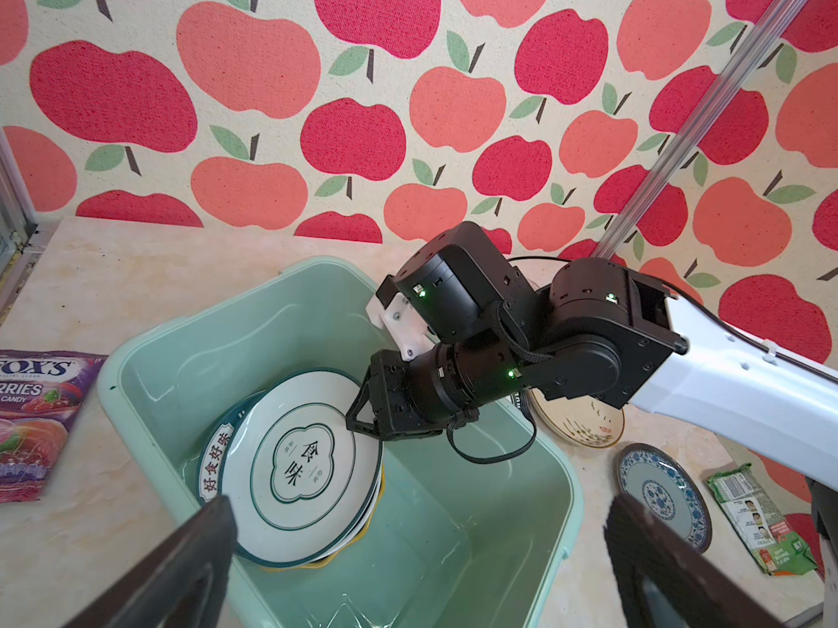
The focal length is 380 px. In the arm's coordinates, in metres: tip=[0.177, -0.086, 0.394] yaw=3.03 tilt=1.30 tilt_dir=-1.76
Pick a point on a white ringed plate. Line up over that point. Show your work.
White ringed plate: at (298, 467)
Where the gripper would land: below the picture
Gap right in the picture ≈ -0.040 m
Gap up in the picture ≈ 0.159 m
Picture right, in the arm's axes = (cos(yaw), sin(yaw)) = (cos(3.03), sin(3.03)) = (-0.994, 0.111)
Picture up, in the arm's axes = (-sin(yaw), cos(yaw)) = (-0.111, -0.994)
Move = gap right × picture right + gap up × picture up = -0.040 × (-0.994, 0.111) + 0.159 × (-0.111, -0.994) = (0.022, -0.162) m
Target = tip + move = (0.177, -0.086) + (0.022, -0.162) = (0.199, -0.248) m
Length of the move = √(0.022² + (-0.162)²) = 0.163 m
Lined up already (within 0.02 m)? 0.163 ≥ 0.02, so no
